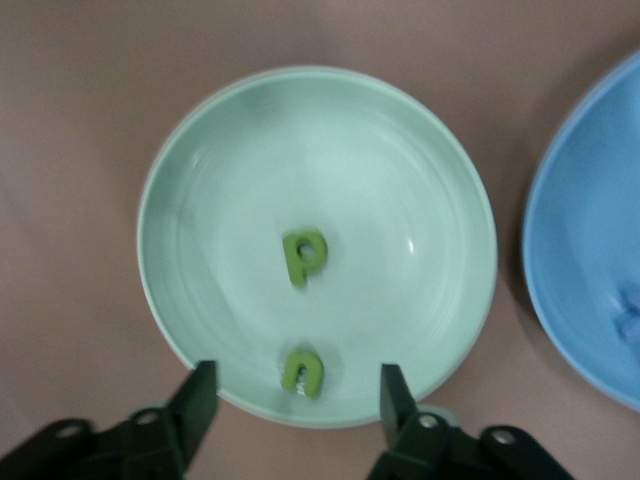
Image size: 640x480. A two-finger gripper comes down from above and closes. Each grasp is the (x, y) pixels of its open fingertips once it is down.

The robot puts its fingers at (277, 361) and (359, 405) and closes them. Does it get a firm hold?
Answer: No

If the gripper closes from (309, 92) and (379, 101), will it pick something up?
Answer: No

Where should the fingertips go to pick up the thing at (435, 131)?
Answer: [[338, 133], [350, 59]]

